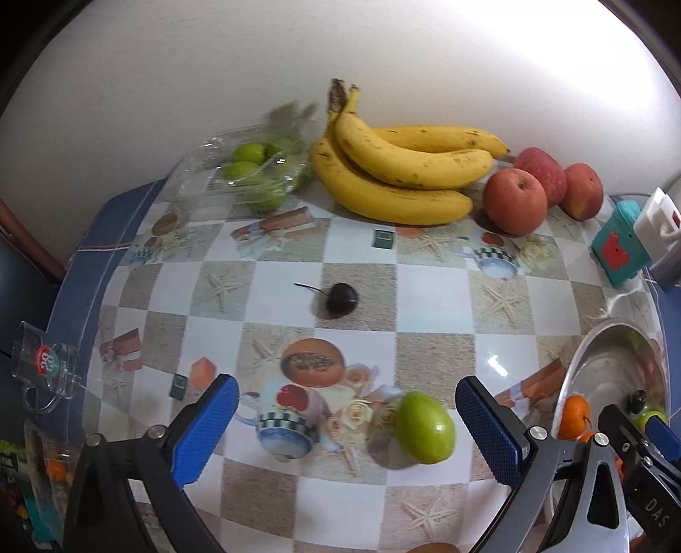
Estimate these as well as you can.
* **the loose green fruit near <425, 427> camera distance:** 14.1 centimetres
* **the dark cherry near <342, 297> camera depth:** 19.8 centimetres
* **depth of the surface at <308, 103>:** 26.4 centimetres
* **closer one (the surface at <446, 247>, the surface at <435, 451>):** The surface at <435, 451>
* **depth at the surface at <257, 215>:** 27.2 centimetres
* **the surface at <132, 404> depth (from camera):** 19.1 centimetres
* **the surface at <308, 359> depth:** 20.1 centimetres
